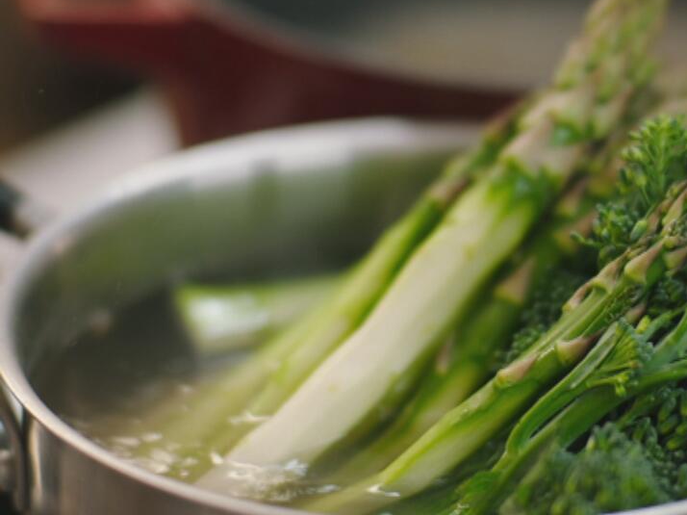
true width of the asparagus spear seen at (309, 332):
11 millimetres
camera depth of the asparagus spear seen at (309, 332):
455 millimetres
